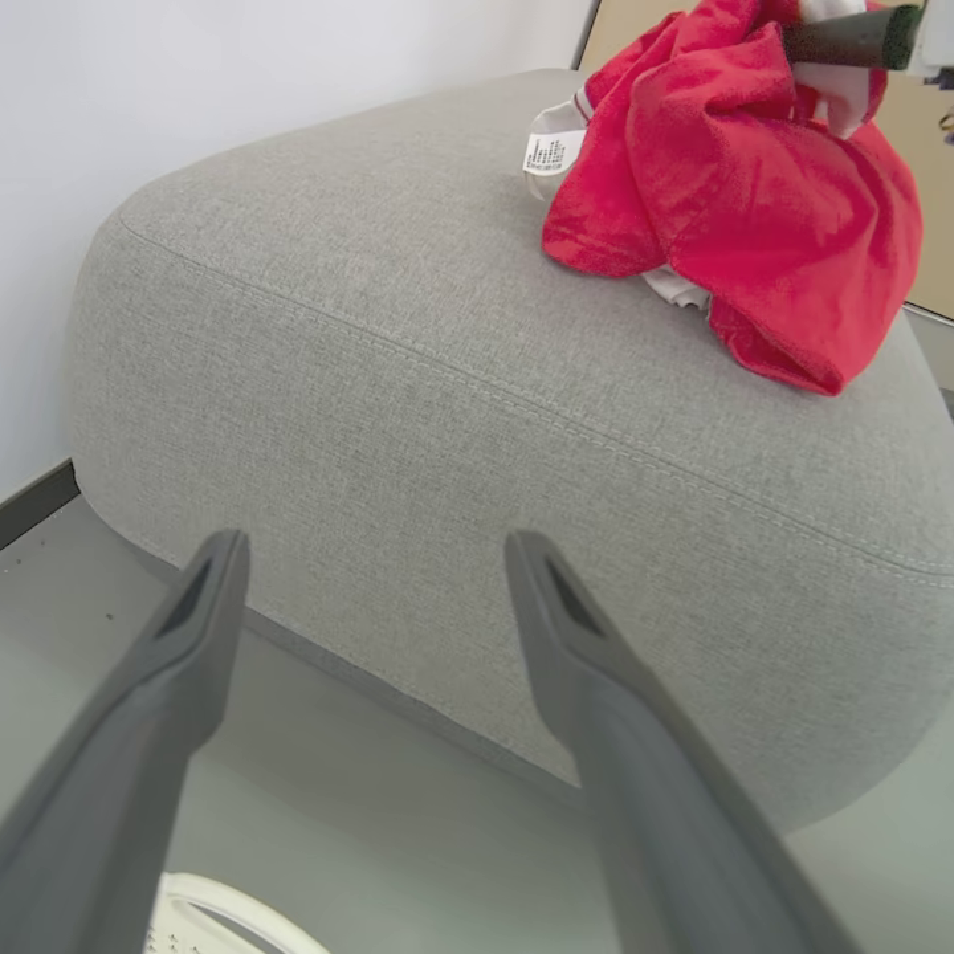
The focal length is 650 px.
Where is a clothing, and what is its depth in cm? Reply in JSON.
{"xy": [734, 199], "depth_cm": 28.2}
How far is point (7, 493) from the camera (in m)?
0.550
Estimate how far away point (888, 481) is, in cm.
28.2
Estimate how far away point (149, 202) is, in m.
0.370
